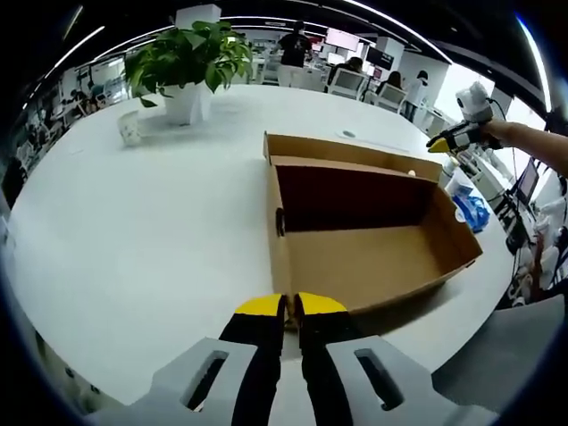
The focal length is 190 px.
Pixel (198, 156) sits 344 millimeters from the camera.
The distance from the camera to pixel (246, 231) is 246 millimeters.
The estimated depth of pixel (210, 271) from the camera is 202 millimeters.
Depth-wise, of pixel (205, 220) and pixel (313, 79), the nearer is pixel (205, 220).
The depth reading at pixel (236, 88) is 752 millimeters.
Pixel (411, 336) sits 163 millimeters from the camera.
